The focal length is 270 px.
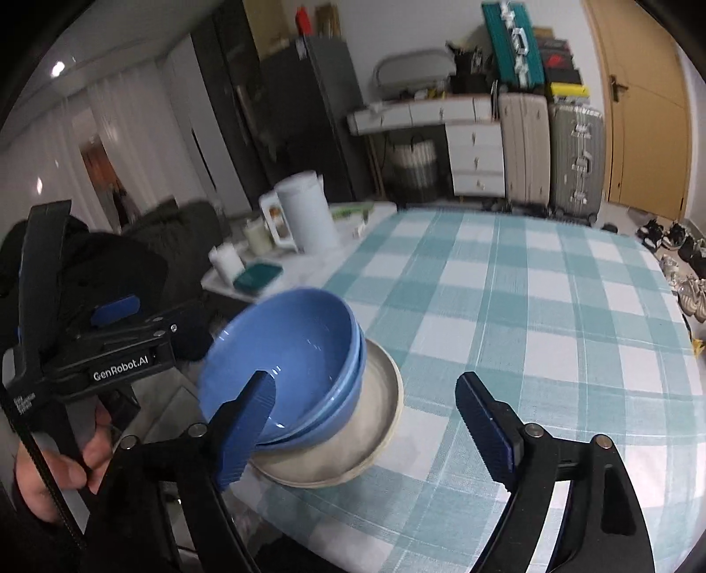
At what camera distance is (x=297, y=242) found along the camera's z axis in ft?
2.473

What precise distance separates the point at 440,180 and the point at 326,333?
5.575 feet

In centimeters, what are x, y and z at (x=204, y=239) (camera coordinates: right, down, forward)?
(-81.3, -32.9, 117.1)

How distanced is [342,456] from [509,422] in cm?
20.8

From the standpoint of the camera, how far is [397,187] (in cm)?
174.8

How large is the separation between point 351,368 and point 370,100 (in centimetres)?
217.8

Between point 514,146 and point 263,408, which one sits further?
point 514,146

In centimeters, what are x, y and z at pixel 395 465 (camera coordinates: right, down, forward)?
(2.9, 15.8, 23.3)

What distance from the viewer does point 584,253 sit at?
388 millimetres

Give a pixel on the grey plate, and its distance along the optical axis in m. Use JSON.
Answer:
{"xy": [380, 419], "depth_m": 0.254}

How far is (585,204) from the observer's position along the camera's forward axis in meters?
1.107

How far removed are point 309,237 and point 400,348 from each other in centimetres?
50.2

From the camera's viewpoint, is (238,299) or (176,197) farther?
(176,197)

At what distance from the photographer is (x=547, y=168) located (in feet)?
3.684

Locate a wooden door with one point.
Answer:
[649, 110]

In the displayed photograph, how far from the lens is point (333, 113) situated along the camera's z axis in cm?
144.8

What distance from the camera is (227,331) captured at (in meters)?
0.262

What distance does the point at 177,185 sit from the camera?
2167 millimetres

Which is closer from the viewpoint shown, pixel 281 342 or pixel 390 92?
pixel 281 342
